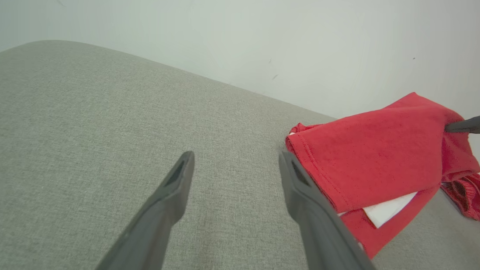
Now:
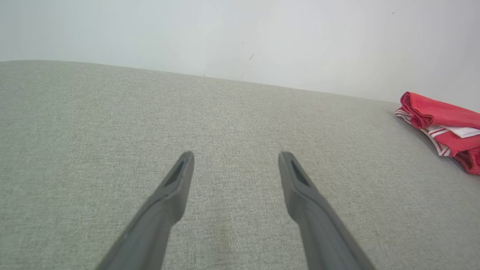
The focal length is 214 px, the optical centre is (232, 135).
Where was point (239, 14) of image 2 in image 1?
[271, 35]
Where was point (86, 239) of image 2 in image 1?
[123, 188]
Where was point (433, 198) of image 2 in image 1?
[423, 227]
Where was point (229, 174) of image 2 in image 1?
[243, 165]
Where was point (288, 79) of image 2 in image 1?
[306, 102]
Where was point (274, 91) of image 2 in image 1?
[292, 109]
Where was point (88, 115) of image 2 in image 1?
[133, 96]
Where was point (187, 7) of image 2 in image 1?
[226, 22]
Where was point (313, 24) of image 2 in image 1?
[337, 55]
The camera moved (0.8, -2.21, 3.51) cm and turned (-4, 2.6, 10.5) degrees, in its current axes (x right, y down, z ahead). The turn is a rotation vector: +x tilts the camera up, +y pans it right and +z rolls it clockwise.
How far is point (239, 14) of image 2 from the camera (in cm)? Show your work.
In image 1: (271, 35)
Lens distortion: small
Corrected for the turn = (271, 35) rotated by (4, -2.6, -10.5) degrees = (242, 12)
Shift in x = 242 − 239 = 3 px, too small to triangulate
Depth by eye ≈ 50.5 cm
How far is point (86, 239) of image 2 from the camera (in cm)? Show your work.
In image 1: (123, 188)
Lens distortion: small
Corrected for the turn = (123, 188) rotated by (4, -2.6, -10.5) degrees = (123, 193)
Shift in y = 193 − 239 = -46 px
Pixels from centre = 193 − 135 = 58 px
Depth = (focal length × move down − pixels from centre × move ahead) / shift = (214 × (-2.21) − 58 × 3.51) / (-46) = (-472.94 − 203.58) / (-46) = -676.52 / (-46) = 14.7 cm
